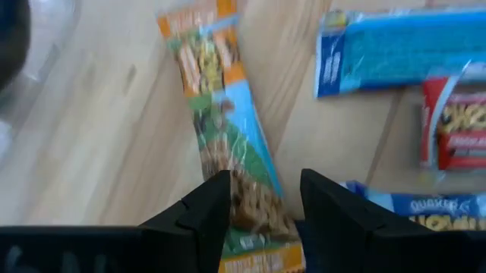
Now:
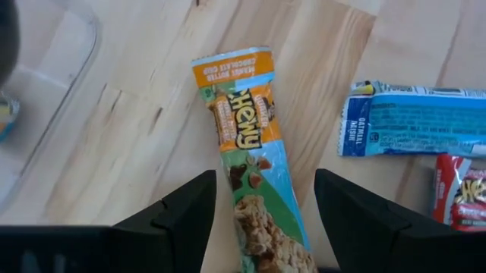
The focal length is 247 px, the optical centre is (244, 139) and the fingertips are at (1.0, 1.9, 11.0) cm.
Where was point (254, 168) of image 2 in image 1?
[218, 111]
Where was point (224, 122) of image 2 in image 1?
[187, 68]
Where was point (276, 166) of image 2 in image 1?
[241, 106]
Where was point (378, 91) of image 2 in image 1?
[352, 20]
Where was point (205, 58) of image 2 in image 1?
[168, 8]
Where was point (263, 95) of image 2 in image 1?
[225, 37]
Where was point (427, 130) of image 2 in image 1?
[408, 52]
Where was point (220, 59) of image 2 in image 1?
[182, 6]
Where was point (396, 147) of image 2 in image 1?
[373, 77]
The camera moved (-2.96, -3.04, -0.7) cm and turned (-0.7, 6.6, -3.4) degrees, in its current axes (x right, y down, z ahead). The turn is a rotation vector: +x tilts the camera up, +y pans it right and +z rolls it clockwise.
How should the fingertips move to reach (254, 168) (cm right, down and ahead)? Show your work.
Same point in image 1: (218, 111)
Lens distortion: small
With the camera's turn undone = (218, 111) rotated by (0.7, -6.6, 3.4) degrees = (191, 105)
Parallax in x = 191 - 254 = -63 px
Pixels from centre = 191 - 244 = -53 px
Depth = (focal length · move right - pixels from centre · move ahead) / parallax = (247 · (-2.96) - (-53) · (-0.7)) / (-63) = (-731.12 - 37.1) / (-63) = -768.22 / (-63) = 12.2 cm
Right of the camera = (x - centre x) · depth / focal length = (254 - 244) · 12.2 / 247 = 0.5 cm
Down from the camera = (y - centre y) · depth / focal length = (168 - 139) · 12.2 / 247 = 1.4 cm
From the fingertips = (right, down, depth) - fingertips = (0.5, 1.4, 12.2) - (1.0, 1.9, 11.0) = (-0.5, -0.5, 1.2) cm
Between the fingers? maybe
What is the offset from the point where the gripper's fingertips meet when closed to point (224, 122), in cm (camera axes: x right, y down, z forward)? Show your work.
Same point in image 1: (187, 68)
Lens distortion: small
With the camera's turn undone = (187, 68) rotated by (0.7, -6.6, 3.4) degrees = (160, 58)
Parallax in x = 160 - 224 = -64 px
Pixels from centre = 160 - 244 = -84 px
Depth = (focal length · move right - pixels from centre · move ahead) / parallax = (247 · (-2.96) - (-84) · (-0.7)) / (-64) = (-731.12 - 58.8) / (-64) = -789.92 / (-64) = 12.3 cm
Right of the camera = (x - centre x) · depth / focal length = (224 - 244) · 12.3 / 247 = -1.0 cm
Down from the camera = (y - centre y) · depth / focal length = (122 - 139) · 12.3 / 247 = -0.8 cm
From the fingertips = (right, down, depth) - fingertips = (-1.0, -0.8, 12.3) - (1.0, 1.9, 11.0) = (-2.0, -2.7, 1.3) cm
Between the fingers? no
